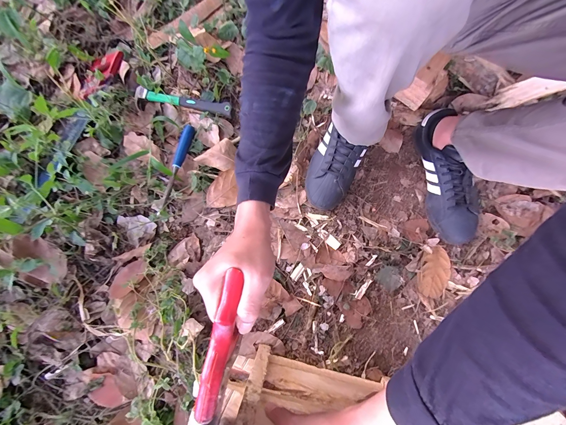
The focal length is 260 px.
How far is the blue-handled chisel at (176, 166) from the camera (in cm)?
59.8
